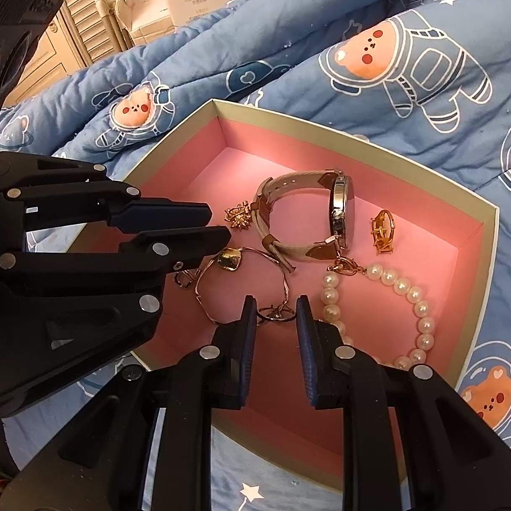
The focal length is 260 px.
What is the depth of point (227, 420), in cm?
8.1
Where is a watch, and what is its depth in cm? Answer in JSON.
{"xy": [279, 250], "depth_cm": 13.7}
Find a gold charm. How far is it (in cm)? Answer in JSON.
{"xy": [383, 242], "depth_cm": 14.2}
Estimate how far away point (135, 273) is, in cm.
8.0
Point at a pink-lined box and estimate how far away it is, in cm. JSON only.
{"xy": [218, 155], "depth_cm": 20.0}
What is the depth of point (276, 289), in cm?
14.3
